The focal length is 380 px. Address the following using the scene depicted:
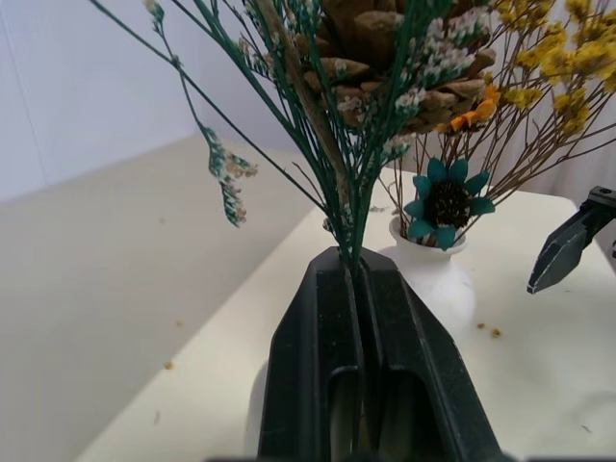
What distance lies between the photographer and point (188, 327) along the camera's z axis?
33.6 cm

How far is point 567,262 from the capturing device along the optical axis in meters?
0.219

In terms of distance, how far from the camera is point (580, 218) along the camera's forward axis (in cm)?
22.5

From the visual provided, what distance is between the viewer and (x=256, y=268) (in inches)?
16.68

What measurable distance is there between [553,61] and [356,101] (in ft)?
0.377

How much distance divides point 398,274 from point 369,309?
0.040 feet

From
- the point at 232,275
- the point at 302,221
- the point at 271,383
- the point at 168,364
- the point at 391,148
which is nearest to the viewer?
the point at 271,383

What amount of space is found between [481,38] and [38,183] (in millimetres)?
648

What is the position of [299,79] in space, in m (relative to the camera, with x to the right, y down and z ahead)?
(-0.002, -0.034, 0.085)

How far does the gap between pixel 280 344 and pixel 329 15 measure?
6.9 centimetres

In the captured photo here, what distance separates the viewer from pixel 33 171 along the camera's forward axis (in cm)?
54.9

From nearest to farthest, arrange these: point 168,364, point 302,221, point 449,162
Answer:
point 449,162 → point 168,364 → point 302,221

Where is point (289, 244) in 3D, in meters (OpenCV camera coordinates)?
(-0.021, 0.015, 0.469)

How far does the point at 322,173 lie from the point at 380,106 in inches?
0.75

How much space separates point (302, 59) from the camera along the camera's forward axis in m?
0.084

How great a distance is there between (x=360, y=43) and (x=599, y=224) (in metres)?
0.219

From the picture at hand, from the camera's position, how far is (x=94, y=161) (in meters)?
0.642

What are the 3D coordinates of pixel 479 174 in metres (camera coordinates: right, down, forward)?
(0.085, -0.028, 0.185)

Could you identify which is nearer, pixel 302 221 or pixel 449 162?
pixel 449 162

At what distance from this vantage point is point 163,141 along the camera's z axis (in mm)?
772

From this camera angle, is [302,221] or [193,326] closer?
[193,326]

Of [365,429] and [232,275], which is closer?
[365,429]

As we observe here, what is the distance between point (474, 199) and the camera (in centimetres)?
18.6
